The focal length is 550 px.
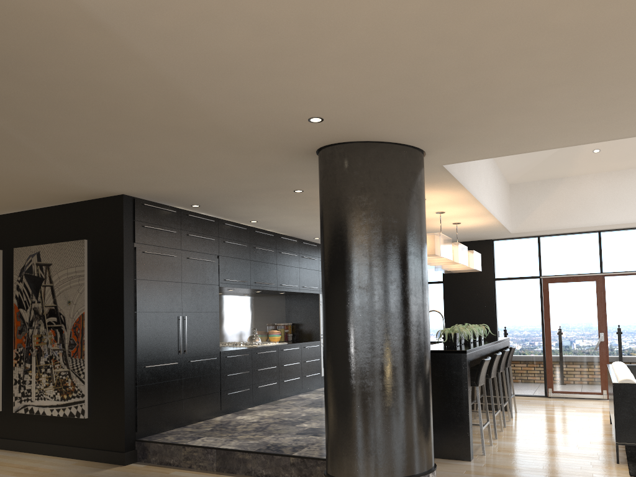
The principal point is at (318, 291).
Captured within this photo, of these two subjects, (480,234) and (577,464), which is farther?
(480,234)

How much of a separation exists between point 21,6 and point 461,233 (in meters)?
7.54

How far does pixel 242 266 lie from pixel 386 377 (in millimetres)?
3837

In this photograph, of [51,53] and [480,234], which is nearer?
[51,53]

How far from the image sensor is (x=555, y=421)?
715 cm

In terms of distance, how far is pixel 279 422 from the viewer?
6.35m

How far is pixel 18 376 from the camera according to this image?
20.3ft

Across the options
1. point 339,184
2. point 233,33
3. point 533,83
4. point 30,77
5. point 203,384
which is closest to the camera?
point 233,33

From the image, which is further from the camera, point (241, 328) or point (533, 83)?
point (241, 328)

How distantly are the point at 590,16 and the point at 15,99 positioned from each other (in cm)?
309

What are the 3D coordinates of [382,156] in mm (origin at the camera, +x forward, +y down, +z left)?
(4150, -1016, -491)

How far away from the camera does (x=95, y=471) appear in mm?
5280

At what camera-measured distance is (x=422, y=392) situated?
13.8 feet

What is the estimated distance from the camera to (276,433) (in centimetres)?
576

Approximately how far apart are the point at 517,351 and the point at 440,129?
21.4 ft

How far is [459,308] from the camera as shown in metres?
9.85

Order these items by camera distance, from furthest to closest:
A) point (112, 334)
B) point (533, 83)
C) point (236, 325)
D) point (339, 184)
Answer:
point (236, 325) > point (112, 334) > point (339, 184) > point (533, 83)

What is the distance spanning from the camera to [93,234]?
578 cm

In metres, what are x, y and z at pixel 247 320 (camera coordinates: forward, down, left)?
(8.72, 0.46, 1.12)

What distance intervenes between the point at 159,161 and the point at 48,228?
2337 millimetres

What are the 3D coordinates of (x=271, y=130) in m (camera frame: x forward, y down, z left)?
(3.83, -1.13, 0.32)

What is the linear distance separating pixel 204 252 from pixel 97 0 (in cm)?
454

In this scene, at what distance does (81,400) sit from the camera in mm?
5725
